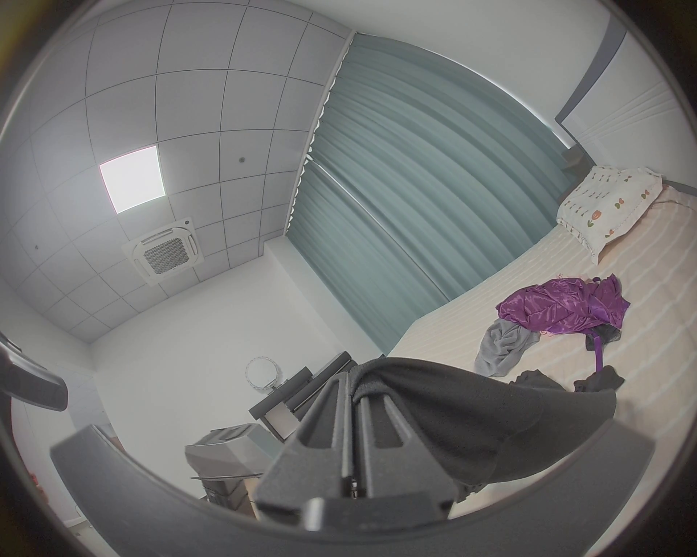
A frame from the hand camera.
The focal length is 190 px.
Report the point-to-point distance between pixel <260, 201> and pixel <399, 294>. (in m) Reply in plain English.
About 2.31 m.
Report the point-to-point distance between pixel <398, 128> and pixel <261, 338>. (in m) Reply in plain English.
About 3.29 m.
Report the point-to-point distance between pixel <183, 350> and pixel <397, 308>. (in m) Reply in plain English.
About 3.26 m.
Estimate how far from the lens pixel <274, 187> is. (in m) Reply in plain English.
It's roughly 2.44 m from the lens.
Tell me the distance from the viewpoint to pixel <399, 294>. (in m) Reply in plain English.
It's about 2.28 m away.
For pixel <261, 338> and pixel <397, 308>, which is farther from the camera? Reply in plain English.
Pixel <261, 338> is further away.
How far away from the viewer does pixel <398, 128> sit (m)? Reply in plain English.
1.42 m from the camera.
